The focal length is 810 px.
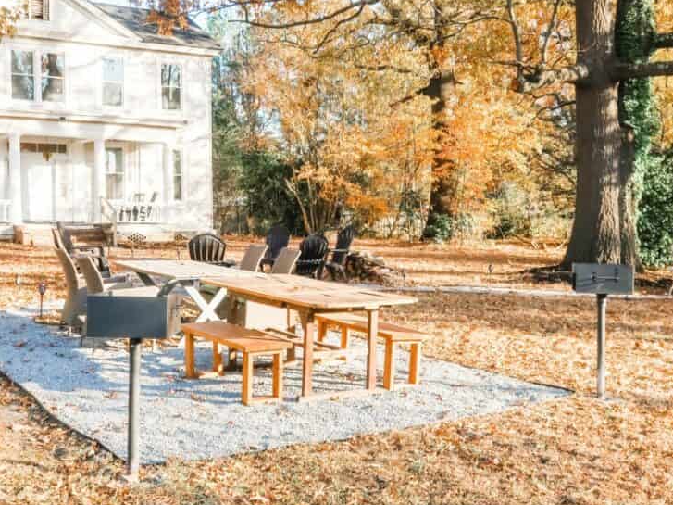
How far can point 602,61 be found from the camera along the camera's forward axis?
52.9ft

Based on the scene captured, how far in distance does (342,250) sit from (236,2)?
14.9 ft

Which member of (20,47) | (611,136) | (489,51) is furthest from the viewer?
(20,47)

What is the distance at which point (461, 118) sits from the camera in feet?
87.6

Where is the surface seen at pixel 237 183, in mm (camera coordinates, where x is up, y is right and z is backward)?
(2915, -4160, -33767)

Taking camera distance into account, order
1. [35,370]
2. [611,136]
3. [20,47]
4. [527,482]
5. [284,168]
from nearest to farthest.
[527,482] → [35,370] → [611,136] → [20,47] → [284,168]

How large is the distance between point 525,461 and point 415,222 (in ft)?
85.2

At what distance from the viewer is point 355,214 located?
30.7 metres

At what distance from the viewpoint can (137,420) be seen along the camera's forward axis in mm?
4890

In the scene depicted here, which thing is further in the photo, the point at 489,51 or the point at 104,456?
the point at 489,51

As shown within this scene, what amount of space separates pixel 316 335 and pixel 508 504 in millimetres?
5182

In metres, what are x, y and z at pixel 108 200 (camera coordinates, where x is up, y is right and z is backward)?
(1.68, -7.38, -25.99)

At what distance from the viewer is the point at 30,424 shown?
5.99m

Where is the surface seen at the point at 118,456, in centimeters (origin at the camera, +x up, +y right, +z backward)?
(-132, -141, -521)

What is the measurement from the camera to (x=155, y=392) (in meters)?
6.97

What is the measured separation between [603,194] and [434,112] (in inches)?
495

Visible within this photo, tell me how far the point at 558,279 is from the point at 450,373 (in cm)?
908

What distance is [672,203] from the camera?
19450 millimetres

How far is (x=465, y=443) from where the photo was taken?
5.71 meters

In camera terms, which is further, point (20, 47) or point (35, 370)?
point (20, 47)

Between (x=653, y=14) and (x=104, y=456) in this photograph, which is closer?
(x=104, y=456)

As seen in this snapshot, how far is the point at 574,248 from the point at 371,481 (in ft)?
40.9

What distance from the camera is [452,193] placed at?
28524 mm
